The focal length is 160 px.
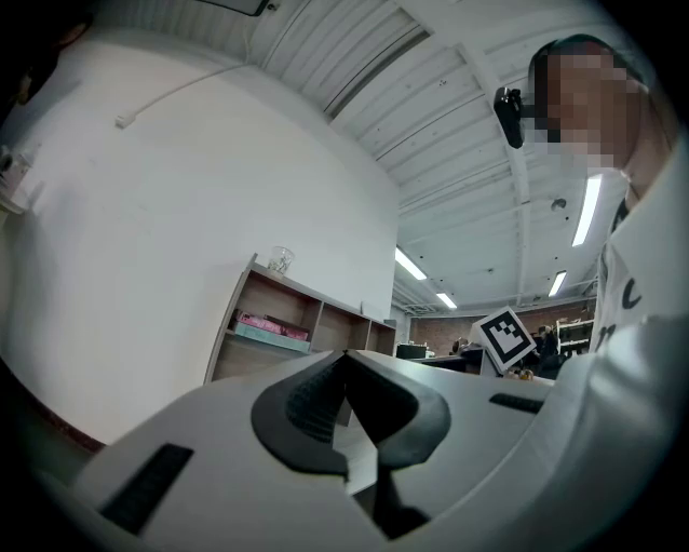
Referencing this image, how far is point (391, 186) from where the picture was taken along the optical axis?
1.625 m

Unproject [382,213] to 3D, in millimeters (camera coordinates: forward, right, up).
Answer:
(1373, 341, 558)

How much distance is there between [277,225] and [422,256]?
296.6 centimetres

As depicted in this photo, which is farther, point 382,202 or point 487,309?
point 487,309

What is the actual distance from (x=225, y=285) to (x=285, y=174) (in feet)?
2.153

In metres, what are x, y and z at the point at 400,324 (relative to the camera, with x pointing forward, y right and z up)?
(5.312, 1.902, -1.672)

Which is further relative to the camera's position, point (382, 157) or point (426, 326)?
point (426, 326)

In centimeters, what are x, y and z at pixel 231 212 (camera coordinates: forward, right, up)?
(58.3, -47.8, 26.9)

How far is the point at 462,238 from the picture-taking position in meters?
2.287

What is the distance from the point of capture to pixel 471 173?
136.0 cm

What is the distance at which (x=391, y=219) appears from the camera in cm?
145.7

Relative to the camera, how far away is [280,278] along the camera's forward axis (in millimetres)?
590

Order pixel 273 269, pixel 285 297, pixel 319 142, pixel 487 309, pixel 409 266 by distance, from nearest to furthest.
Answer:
1. pixel 273 269
2. pixel 285 297
3. pixel 319 142
4. pixel 409 266
5. pixel 487 309

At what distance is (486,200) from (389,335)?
2.110m

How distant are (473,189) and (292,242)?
7.029 feet

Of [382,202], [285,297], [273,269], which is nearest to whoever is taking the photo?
[273,269]

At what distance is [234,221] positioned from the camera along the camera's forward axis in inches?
23.20

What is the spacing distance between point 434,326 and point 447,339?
25.47 inches

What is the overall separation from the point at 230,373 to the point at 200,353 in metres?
0.133

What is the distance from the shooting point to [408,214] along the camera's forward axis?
217.7cm

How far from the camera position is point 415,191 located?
181.6 centimetres

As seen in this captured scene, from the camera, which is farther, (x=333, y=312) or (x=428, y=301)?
(x=428, y=301)

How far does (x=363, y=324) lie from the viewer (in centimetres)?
84.6
